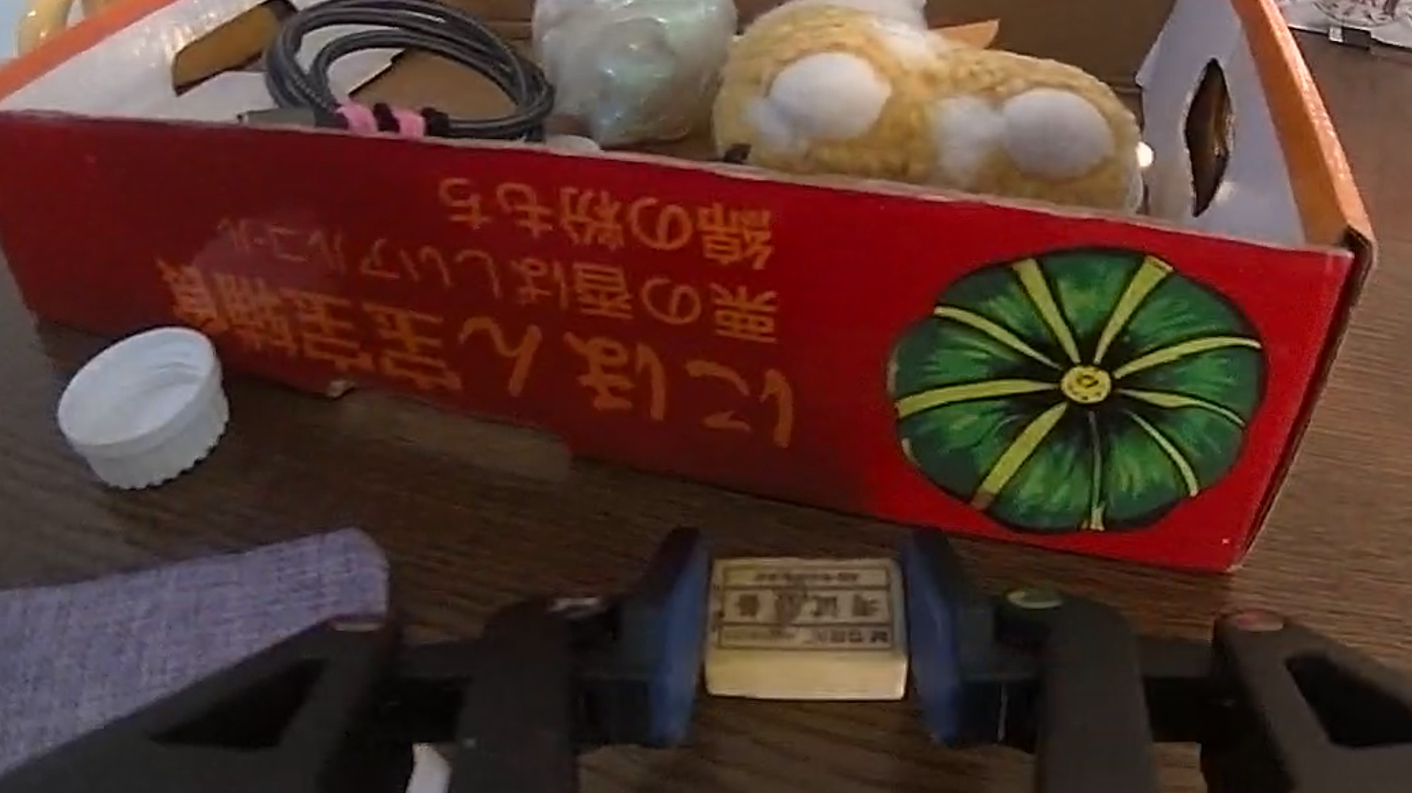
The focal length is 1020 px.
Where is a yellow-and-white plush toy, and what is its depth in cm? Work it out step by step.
Pixel: (925, 115)
Edge pixels: (724, 65), (1133, 114)
Apparent span = sqrt((1133 - 724)**2 + (114 - 65)**2) = 412 px
Actual span ~ 9.6 cm
Distance from the camera = focal length * actual span / apparent span = 1020 * 9.6 / 412 = 23.8 cm
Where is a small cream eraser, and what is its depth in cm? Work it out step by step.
Pixel: (807, 627)
Edge pixels: (804, 558), (805, 701)
Apparent span = sqrt((805 - 804)**2 + (701 - 558)**2) = 143 px
Actual span ~ 2.2 cm
Distance from the camera = focal length * actual span / apparent span = 1020 * 2.2 / 143 = 15.7 cm
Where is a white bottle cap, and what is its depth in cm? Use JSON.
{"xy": [142, 386], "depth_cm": 19.1}
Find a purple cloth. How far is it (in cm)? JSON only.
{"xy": [122, 642], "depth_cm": 13.7}
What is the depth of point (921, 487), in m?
0.177
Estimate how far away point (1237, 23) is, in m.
0.240
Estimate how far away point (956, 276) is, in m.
0.148
